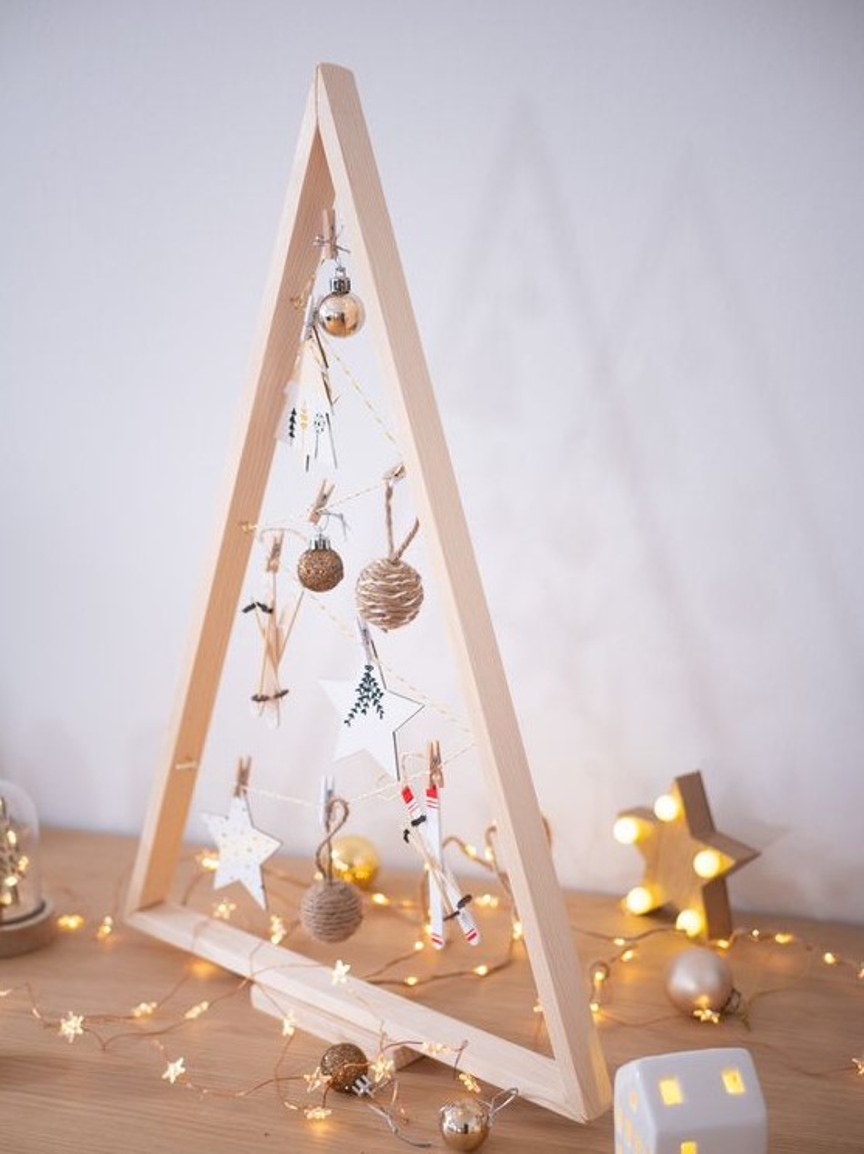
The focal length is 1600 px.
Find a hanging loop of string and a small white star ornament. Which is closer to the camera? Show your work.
Hanging loop of string: at (388, 515), depth ≈ 85.9 cm
Small white star ornament: at (241, 849), depth ≈ 98.4 cm
Depths: 85.9 < 98.4
Answer: hanging loop of string
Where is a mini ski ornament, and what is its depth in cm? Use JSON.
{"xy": [438, 867], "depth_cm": 87.0}
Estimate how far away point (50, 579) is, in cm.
119.1
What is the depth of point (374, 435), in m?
1.08
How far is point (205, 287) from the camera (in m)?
1.10
